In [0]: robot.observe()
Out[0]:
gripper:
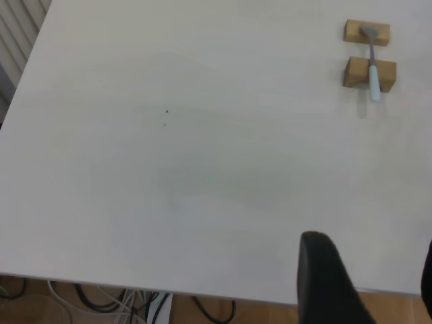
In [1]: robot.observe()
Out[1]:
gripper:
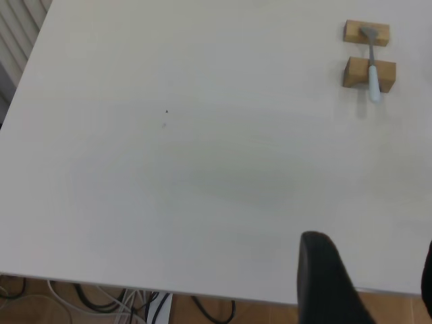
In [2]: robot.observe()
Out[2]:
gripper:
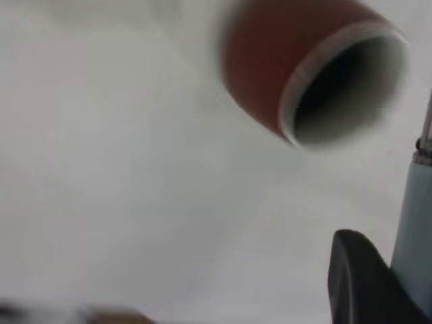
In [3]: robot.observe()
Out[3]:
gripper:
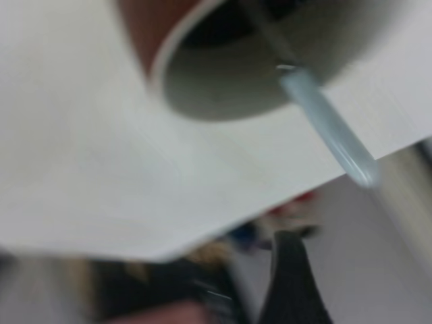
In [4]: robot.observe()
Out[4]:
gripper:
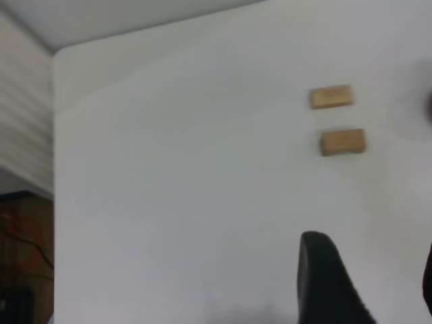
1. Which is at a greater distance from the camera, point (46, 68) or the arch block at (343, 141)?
Point (46, 68) sits farther back.
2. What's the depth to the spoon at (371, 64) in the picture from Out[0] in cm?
Estimated at 54.0 cm.
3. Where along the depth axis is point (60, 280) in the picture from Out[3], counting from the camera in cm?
Point (60, 280) in the picture from Out[3] sits about 135.0 cm away.
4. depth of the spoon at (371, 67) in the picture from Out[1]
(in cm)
Somewhere near 53.3 cm.
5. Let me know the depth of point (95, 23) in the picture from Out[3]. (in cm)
Maybe 22.0 cm.
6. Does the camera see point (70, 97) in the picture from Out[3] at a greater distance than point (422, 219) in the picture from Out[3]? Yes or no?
no
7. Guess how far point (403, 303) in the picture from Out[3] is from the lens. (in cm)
I'd estimate 159.8 cm.
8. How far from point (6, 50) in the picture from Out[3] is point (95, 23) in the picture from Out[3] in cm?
Somewhere around 4.8 cm.
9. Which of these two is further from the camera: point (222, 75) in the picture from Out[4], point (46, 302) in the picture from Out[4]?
Farther: point (46, 302) in the picture from Out[4]
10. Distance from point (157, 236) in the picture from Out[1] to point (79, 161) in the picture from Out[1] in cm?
~14.0 cm
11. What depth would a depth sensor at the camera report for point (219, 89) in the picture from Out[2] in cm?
Point (219, 89) in the picture from Out[2] sits about 30.4 cm away.
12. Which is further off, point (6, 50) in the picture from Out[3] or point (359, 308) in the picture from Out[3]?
Point (359, 308) in the picture from Out[3], by depth.
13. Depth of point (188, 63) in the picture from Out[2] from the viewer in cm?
Around 28.1 cm.
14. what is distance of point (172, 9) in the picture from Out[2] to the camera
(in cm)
25.6 cm.
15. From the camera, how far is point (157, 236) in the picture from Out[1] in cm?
Its depth is about 47.4 cm.
